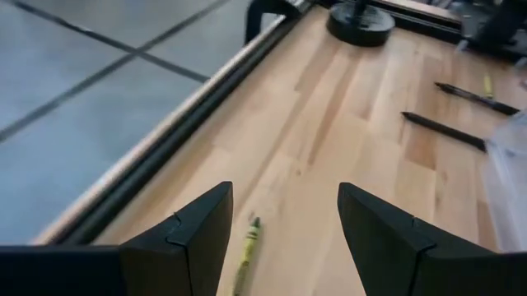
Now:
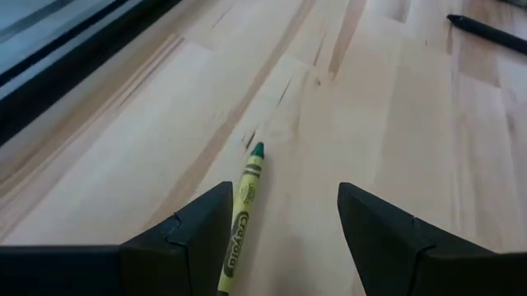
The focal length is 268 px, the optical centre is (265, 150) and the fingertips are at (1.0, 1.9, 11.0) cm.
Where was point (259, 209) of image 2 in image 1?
[255, 261]
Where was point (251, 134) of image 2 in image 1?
[252, 211]
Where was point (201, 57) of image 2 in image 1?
[223, 159]
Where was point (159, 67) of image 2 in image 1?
[198, 167]
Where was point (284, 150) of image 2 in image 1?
[273, 222]
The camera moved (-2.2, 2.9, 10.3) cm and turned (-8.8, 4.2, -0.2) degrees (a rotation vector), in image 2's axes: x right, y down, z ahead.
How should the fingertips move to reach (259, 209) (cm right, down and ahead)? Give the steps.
In image 1: (255, 261)
Lens distortion: small
With the camera's turn undone = (255, 261) rotated by (8.8, -4.2, 0.2) degrees = (236, 216)
Parallax in x = 236 - 259 = -23 px
Pixels from centre = 236 - 265 = -29 px
Depth = (focal length * move right - pixels from centre * move ahead) / parallax = (268 * (-2.2) - (-29) * 10.3) / (-23) = (-589.6 - (-298.7)) / (-23) = -290.9 / (-23) = 12.6 cm
Right of the camera = (x - centre x) * depth / focal length = (259 - 265) * 12.6 / 268 = -0.3 cm
Down from the camera = (y - centre y) * depth / focal length = (209 - 150) * 12.6 / 268 = 2.8 cm
From the fingertips = (right, down, depth) - fingertips = (-0.3, 2.8, 12.6) - (1.0, 1.9, 11.0) = (-1.3, 0.9, 1.6) cm
Would closing now pinch that exact spot? maybe
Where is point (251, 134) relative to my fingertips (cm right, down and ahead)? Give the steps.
In image 1: (252, 211)
Lens distortion: small
With the camera's turn undone = (252, 211) rotated by (8.8, -4.2, 0.2) degrees = (233, 169)
Parallax in y = 169 - 134 = 35 px
Pixels from centre = 169 - 150 = 19 px
Depth = (focal length * move down - pixels from centre * move ahead) / parallax = (268 * 2.9 - 19 * 10.3) / 35 = (777.2 - 195.7) / 35 = 581.5 / 35 = 16.6 cm
Right of the camera = (x - centre x) * depth / focal length = (251 - 265) * 16.6 / 268 = -0.9 cm
Down from the camera = (y - centre y) * depth / focal length = (134 - 150) * 16.6 / 268 = -1.0 cm
From the fingertips = (right, down, depth) - fingertips = (-0.9, -1.0, 16.6) - (1.0, 1.9, 11.0) = (-1.9, -2.9, 5.6) cm
Would closing now pinch that exact spot? no
